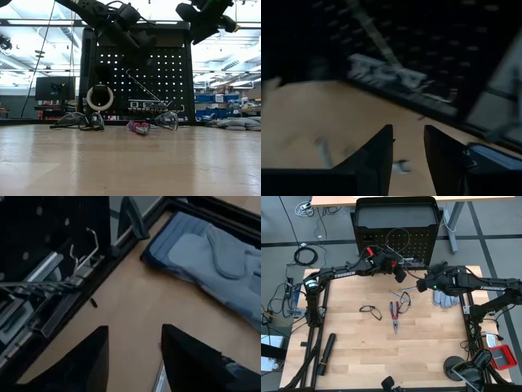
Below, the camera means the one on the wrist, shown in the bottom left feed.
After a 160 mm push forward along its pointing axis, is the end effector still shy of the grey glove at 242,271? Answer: yes
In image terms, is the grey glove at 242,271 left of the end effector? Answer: no
